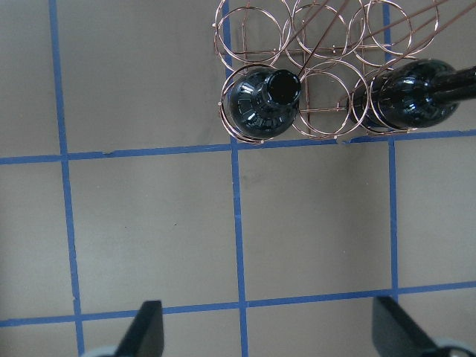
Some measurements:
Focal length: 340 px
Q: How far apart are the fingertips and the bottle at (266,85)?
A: 156 millimeters.
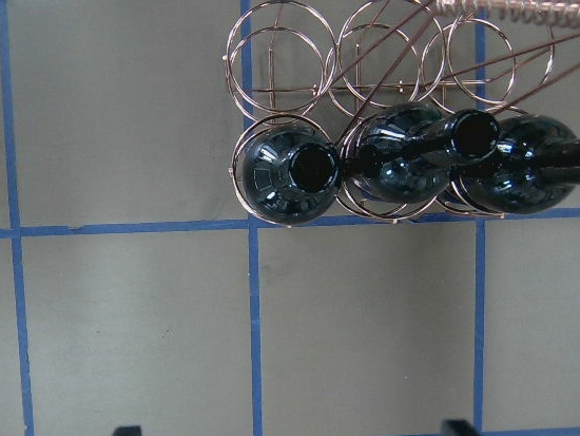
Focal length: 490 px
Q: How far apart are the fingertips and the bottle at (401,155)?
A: 217 millimeters.
